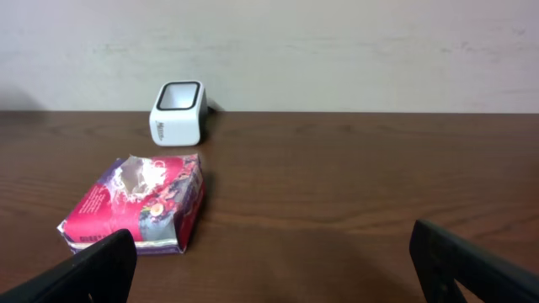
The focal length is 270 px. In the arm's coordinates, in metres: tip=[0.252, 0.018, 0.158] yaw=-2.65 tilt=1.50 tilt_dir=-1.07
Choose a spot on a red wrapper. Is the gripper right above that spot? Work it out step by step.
Red wrapper: at (143, 199)
Spot straight below the gripper: below the image
Error right in the image ≈ -0.136 m
Error up in the image ≈ 0.158 m
Image right, in the arm's axes = (cos(yaw), sin(yaw)) = (cos(-2.65), sin(-2.65)) = (-0.882, -0.472)
Image up, in the arm's axes = (-sin(yaw), cos(yaw)) = (0.472, -0.882)
Move = error right × image right + error up × image up = -0.136 × (-0.882, -0.472) + 0.158 × (0.472, -0.882) = (0.195, -0.075) m
New position = tip + move = (0.252, 0.018) + (0.195, -0.075) = (0.447, -0.057) m
Distance to move = √(0.195² + (-0.075)²) = 0.209 m
Lined up (within 0.02 m)? 0.209 ≥ 0.02, so no
